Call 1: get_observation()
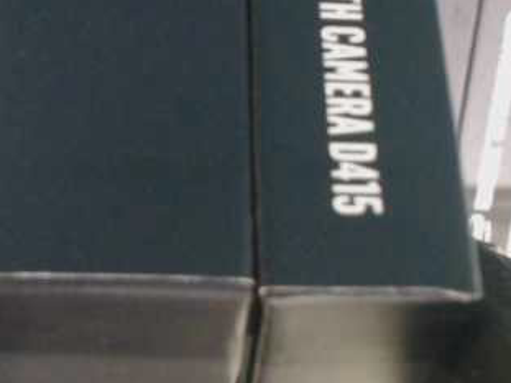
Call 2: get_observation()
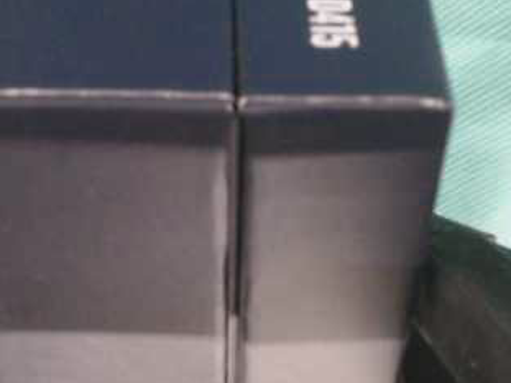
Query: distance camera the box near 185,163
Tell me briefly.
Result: About 105 mm.
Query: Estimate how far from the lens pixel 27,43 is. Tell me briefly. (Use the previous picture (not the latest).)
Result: About 101 mm from the camera.
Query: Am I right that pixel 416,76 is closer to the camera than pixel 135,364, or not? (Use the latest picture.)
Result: yes
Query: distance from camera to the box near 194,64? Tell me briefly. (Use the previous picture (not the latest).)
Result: Estimated at 102 mm.
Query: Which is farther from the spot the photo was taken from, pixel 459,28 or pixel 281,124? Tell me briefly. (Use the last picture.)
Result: I'd go with pixel 459,28.
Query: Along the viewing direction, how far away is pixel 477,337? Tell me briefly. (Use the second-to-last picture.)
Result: Pixel 477,337 sits about 105 mm away.
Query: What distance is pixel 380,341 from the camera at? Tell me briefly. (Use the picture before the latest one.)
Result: It's 100 mm away.
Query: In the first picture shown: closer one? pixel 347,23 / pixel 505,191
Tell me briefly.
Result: Pixel 347,23 is nearer.
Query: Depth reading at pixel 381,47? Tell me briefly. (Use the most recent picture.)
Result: Its depth is about 106 mm.
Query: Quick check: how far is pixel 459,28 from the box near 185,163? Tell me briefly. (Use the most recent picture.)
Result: That's roughly 133 mm.
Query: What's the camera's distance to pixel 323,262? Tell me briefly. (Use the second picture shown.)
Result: It's 116 mm away.
